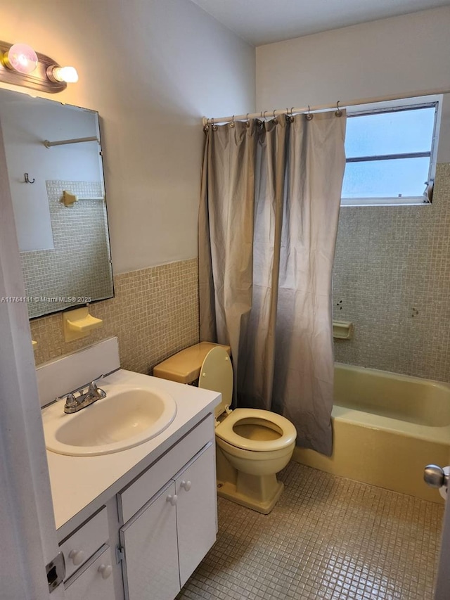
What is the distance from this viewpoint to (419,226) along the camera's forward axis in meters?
2.50

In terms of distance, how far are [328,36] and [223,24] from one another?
2.25 feet

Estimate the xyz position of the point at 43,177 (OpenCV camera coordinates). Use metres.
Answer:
(-0.66, -0.45, 1.44)

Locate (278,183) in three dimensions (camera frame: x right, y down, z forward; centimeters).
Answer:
(29, -62, 211)

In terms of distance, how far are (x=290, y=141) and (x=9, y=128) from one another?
135 cm

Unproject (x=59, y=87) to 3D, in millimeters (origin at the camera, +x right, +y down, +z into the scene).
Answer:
(-604, -775, 1434)

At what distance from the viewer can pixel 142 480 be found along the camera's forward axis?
48.9 inches

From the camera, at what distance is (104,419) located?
156 centimetres

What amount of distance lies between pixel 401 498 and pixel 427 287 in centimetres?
128

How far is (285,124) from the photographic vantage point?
206 centimetres

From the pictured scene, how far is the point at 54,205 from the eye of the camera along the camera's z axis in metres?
1.49

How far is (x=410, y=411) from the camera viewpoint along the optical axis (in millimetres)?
2682

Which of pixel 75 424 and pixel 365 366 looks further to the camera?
pixel 365 366

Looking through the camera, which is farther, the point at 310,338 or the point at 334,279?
the point at 334,279

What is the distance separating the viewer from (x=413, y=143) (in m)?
2.56

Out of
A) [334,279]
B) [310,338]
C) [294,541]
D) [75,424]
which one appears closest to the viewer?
[75,424]

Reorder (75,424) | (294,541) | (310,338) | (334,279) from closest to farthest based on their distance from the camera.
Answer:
(75,424), (294,541), (310,338), (334,279)

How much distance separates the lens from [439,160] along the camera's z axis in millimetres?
2352

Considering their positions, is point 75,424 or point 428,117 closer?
point 75,424

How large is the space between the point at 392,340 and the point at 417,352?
0.55ft

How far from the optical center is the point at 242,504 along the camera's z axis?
6.91 ft

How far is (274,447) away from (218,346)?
636 millimetres

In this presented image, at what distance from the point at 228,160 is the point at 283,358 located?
3.94ft
